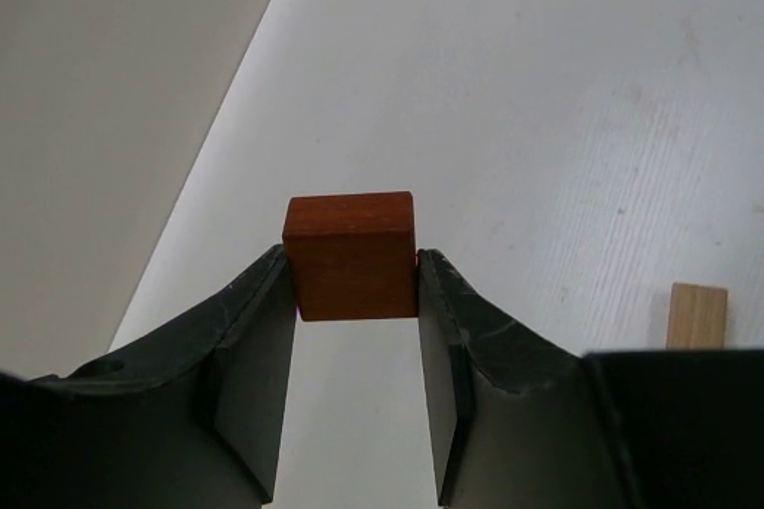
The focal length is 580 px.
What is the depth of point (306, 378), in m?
0.49
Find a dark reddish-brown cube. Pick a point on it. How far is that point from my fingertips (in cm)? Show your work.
Where the fingertips would meet: pixel (354, 260), depth: about 14.9 cm
Dark reddish-brown cube: pixel (348, 241), depth: about 13.0 cm
Forward = object depth - fingertip depth = 13.0 - 14.9 = -1.9 cm
Right of the fingertips: about -0.1 cm
Down from the fingertips: about -0.6 cm
Distance = sqrt(forward^2 + right^2 + down^2) = sqrt((-1.9)^2 + (-0.1)^2 + (-0.6)^2) = 2.0 cm
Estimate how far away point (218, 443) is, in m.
0.08
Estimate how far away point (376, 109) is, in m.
0.55
